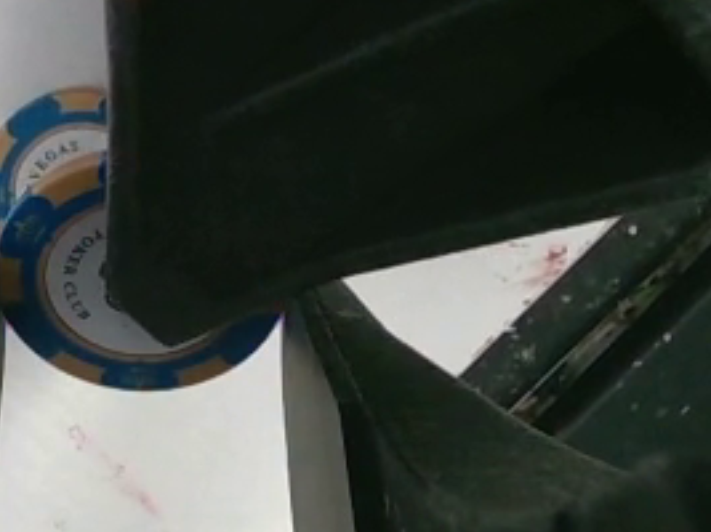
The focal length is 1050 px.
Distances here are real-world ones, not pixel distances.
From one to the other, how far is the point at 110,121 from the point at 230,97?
0.01m

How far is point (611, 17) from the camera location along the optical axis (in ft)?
0.31

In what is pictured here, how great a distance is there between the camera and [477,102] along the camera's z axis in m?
0.10

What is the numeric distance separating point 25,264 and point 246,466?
0.07 meters

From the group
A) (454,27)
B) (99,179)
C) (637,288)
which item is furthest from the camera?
(637,288)

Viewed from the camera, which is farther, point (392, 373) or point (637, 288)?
point (637, 288)

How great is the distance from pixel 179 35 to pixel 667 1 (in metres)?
0.04

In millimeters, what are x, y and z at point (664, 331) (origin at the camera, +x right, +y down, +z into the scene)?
(69, 14, 253)

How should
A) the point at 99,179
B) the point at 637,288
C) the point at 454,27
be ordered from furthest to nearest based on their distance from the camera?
the point at 637,288 → the point at 99,179 → the point at 454,27

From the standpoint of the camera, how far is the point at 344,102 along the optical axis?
103 mm

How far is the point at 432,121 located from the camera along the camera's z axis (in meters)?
0.10

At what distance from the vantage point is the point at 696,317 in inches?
9.95

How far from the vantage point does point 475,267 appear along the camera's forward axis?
23.1 cm

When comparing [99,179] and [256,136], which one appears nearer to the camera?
[256,136]

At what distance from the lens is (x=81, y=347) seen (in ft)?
0.47

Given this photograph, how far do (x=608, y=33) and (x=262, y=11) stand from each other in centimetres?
3.1

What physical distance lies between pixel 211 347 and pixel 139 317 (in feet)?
0.07

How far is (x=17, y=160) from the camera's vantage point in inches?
7.53

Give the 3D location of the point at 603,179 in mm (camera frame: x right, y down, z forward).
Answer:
(22, -8, 97)

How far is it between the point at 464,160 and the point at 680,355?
16.5 cm

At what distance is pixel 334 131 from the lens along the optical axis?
0.347ft

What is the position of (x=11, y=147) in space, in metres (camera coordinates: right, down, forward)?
(-0.065, -0.022, 0.190)

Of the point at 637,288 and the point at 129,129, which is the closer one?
the point at 129,129
